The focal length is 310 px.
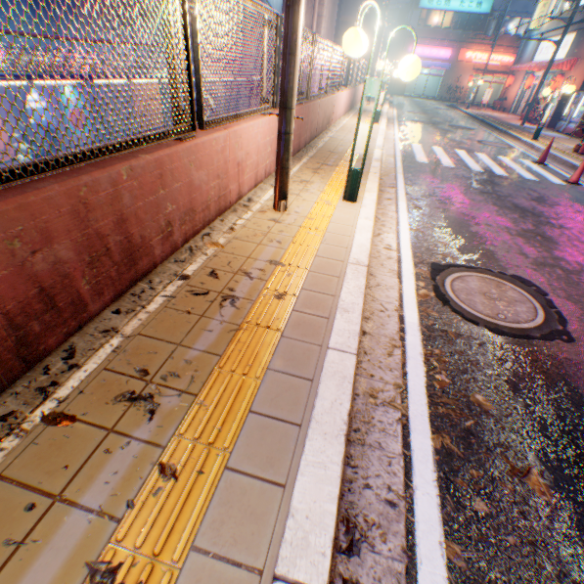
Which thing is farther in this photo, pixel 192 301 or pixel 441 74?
pixel 441 74

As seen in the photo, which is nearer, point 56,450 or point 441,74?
point 56,450

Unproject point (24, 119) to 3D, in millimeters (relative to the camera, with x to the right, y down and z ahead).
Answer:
(-18338, -11836, 21806)

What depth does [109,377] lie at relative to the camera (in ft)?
6.62

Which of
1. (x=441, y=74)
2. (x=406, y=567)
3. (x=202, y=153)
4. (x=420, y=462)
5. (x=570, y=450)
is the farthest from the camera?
(x=441, y=74)

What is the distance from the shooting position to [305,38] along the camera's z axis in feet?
21.0

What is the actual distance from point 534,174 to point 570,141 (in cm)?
1006

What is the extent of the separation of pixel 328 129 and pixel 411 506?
1136 cm

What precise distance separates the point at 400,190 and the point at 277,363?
225 inches

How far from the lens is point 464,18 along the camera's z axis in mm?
35973

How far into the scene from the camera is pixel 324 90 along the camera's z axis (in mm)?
8675

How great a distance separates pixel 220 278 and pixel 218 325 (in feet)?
2.20

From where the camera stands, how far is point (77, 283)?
7.06 ft

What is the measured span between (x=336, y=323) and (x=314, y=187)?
11.9 ft

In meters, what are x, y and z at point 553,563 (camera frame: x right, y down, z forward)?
(1.34, 1.40, 1.59)

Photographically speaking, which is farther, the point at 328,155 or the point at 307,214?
the point at 328,155

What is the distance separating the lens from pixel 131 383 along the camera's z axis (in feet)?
6.54

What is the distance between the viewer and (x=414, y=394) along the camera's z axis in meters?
2.37

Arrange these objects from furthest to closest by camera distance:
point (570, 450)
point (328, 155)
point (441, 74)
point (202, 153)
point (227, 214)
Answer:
point (441, 74)
point (328, 155)
point (227, 214)
point (202, 153)
point (570, 450)

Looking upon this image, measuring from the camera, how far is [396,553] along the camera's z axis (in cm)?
156

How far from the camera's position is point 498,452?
2053mm

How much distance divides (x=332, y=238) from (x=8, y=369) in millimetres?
3233

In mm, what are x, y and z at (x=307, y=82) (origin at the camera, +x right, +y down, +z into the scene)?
(345, -4554, 6811)
